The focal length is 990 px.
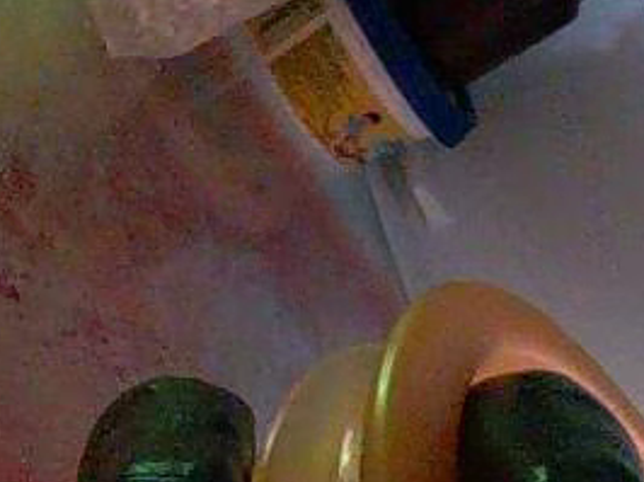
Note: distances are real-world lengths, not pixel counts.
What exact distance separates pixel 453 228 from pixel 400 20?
0.301 feet

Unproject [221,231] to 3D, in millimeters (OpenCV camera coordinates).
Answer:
(-29, -2, 283)

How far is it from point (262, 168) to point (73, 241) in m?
0.125

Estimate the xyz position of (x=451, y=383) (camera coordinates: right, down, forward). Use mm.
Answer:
(13, 14, 98)

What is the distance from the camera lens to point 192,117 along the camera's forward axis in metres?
0.300

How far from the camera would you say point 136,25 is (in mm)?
272

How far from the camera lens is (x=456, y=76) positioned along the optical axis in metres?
0.395

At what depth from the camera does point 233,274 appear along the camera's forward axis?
276mm

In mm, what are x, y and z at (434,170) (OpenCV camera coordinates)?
(47, -29, 432)

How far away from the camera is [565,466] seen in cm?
7.5

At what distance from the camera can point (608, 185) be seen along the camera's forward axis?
399 mm

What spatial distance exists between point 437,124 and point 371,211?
0.049 metres

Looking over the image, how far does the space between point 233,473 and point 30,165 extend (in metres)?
0.151

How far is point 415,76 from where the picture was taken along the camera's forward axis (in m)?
0.373

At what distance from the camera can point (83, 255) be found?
8.55 inches

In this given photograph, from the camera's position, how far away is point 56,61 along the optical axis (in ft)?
0.793

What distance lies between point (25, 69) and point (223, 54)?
0.129 m
